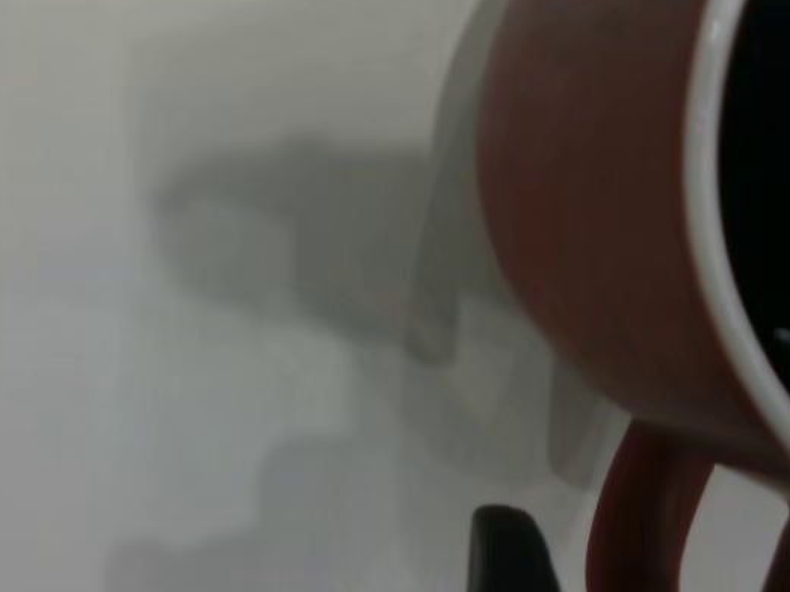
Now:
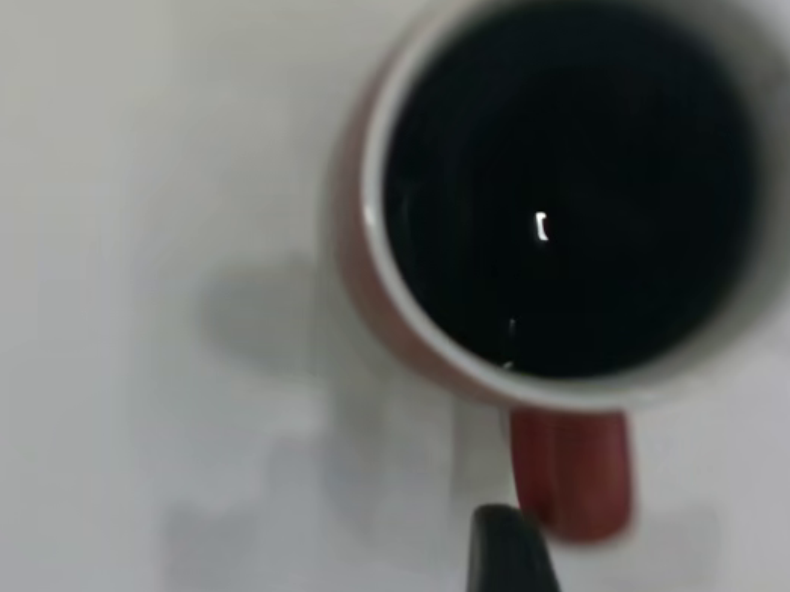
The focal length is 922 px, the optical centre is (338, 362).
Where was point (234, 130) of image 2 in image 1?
out of view
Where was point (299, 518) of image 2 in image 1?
out of view
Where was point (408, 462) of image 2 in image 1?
out of view
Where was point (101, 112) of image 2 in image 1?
out of view
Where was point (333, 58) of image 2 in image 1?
out of view
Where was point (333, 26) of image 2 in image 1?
out of view
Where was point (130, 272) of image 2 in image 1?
out of view
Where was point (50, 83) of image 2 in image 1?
out of view
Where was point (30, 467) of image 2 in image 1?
out of view
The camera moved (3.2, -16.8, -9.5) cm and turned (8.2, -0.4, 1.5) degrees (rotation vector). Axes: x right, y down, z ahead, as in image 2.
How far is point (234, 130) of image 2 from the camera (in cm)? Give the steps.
In image 1: out of view, so can't triangulate
Depth ≈ 25.9 cm
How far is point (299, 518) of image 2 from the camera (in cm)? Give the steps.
In image 1: out of view, so can't triangulate
Depth ≈ 27.2 cm
